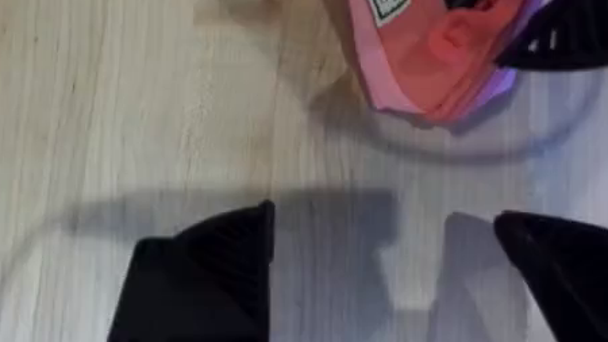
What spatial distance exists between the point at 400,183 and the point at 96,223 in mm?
156

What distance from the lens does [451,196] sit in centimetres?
26.2

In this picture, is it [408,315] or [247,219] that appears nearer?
[247,219]

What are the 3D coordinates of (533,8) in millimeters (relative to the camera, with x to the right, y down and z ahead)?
(85, -60, 190)

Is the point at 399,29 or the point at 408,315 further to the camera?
the point at 408,315

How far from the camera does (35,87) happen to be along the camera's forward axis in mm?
246

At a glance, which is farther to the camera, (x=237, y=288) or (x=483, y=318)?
(x=483, y=318)

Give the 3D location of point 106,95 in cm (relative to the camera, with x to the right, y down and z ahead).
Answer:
(-10.2, -3.9, 25.0)

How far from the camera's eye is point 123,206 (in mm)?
242

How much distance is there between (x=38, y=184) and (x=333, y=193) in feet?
0.487

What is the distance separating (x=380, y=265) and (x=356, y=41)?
0.115m

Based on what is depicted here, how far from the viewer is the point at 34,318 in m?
0.228

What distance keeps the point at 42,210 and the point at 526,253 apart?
0.218 metres

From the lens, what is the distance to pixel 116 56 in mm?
254

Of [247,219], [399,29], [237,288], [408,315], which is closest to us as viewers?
[237,288]

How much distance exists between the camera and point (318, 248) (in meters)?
0.249

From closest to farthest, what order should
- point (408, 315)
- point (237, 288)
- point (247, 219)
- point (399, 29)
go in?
point (237, 288)
point (247, 219)
point (399, 29)
point (408, 315)

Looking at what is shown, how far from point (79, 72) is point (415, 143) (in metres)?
0.179

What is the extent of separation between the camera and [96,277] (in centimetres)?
23.4

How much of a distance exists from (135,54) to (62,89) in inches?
1.62

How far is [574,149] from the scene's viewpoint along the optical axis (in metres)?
0.275

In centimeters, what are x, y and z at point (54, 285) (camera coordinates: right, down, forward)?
(-12.1, 5.6, 23.2)

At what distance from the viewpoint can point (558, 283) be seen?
0.173 meters
